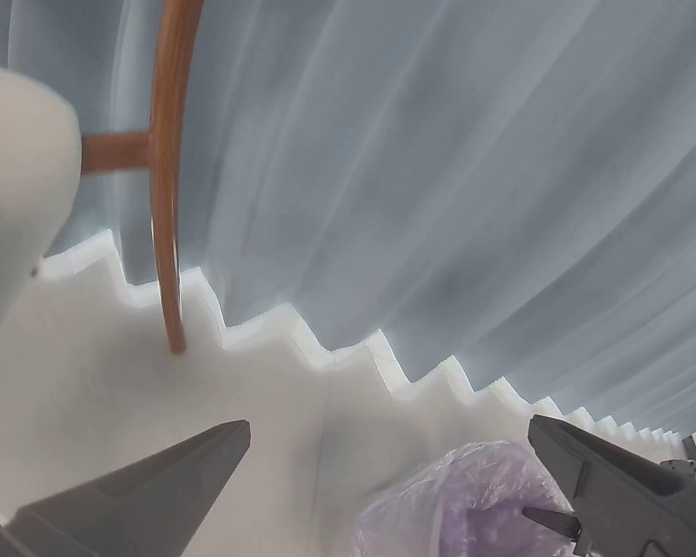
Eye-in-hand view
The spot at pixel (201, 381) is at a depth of 20.7 inches.
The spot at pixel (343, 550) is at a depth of 15.8 inches.
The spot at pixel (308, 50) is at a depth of 10.2 inches.
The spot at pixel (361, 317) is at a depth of 21.8 inches.
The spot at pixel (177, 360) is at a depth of 21.0 inches.
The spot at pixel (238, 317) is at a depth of 23.2 inches.
